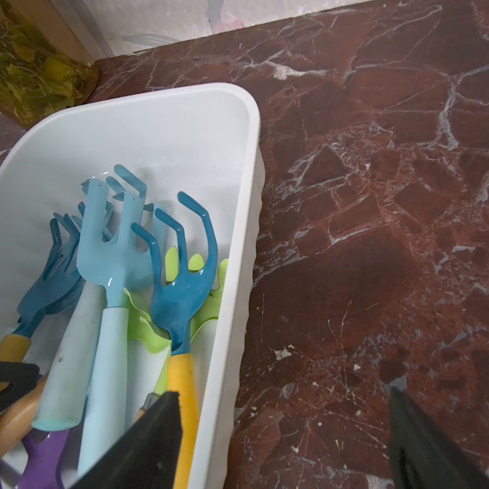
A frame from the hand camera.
- fingertip distance (the yellow handle near x=14, y=349) (inches): 9
